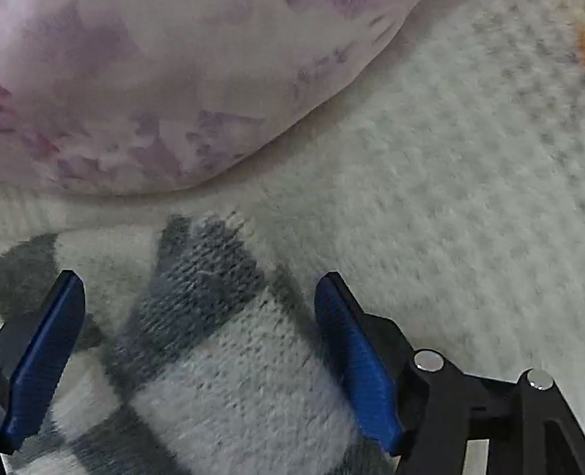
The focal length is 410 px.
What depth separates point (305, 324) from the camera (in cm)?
11.8

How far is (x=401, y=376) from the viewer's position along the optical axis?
0.267 ft

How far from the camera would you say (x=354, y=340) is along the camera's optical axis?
0.09m

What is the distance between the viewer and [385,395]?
0.08 metres

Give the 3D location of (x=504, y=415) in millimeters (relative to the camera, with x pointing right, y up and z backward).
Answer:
(46, -38, -73)

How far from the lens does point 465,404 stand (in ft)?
0.23

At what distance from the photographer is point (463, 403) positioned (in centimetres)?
7.1

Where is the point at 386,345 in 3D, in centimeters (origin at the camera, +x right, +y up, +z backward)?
(2.2, -2.4, -9.0)

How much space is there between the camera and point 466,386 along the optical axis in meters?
0.08

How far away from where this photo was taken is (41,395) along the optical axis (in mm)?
75

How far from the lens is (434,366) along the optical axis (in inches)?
3.20
